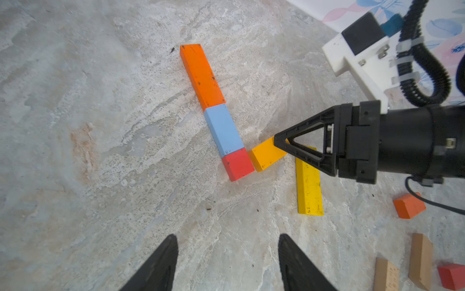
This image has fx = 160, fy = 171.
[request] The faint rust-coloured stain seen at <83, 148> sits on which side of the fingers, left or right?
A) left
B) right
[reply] A
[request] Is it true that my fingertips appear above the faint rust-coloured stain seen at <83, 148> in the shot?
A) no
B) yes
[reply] A
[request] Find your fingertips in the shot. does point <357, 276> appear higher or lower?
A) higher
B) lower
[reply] B
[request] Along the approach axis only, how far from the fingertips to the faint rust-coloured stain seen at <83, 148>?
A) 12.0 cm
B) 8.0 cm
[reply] B
